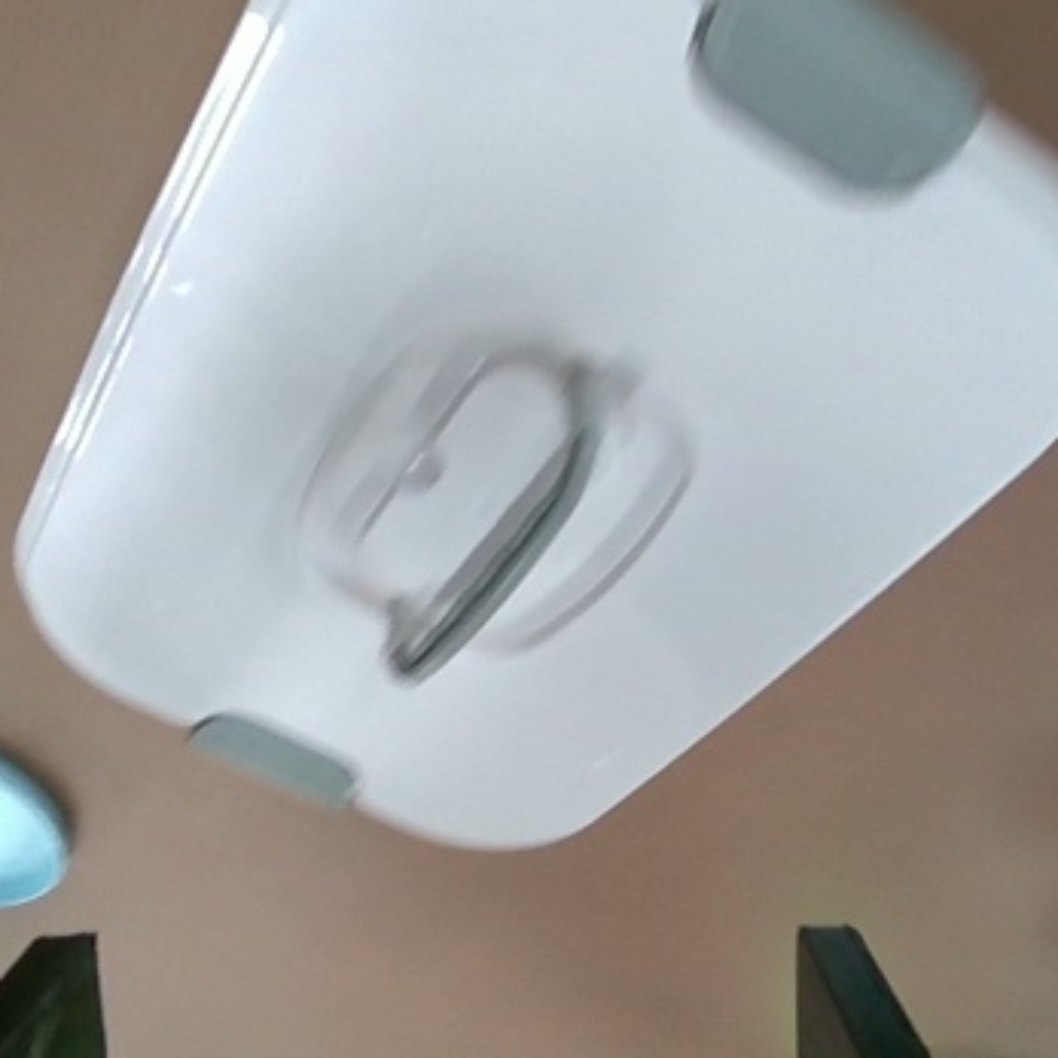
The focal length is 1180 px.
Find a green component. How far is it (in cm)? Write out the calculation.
Location: (803, 44)
Edge pixels: (784, 139), (888, 0)
Size in the image = √((888 − 784)² + (139 − 0)²) = 174 px
Physical size ≈ 3.7 cm
Depth = focal length × physical size / size in the image = 1180 × 3.7 / 174 = 25.1 cm
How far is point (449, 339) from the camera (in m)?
0.316
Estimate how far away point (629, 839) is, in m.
0.722
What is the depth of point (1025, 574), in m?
0.553
